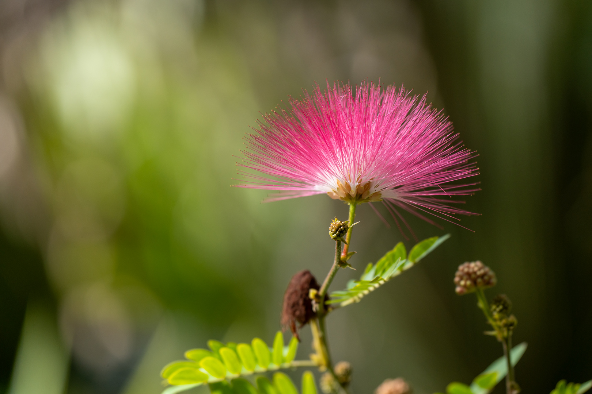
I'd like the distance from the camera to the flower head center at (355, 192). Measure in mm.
94 mm
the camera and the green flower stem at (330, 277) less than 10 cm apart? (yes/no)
yes
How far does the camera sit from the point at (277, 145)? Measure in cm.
9.9 cm
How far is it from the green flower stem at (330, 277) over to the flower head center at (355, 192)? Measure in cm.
2.0 cm
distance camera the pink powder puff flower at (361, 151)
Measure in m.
0.093 m
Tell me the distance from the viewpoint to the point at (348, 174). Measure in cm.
9.4 cm
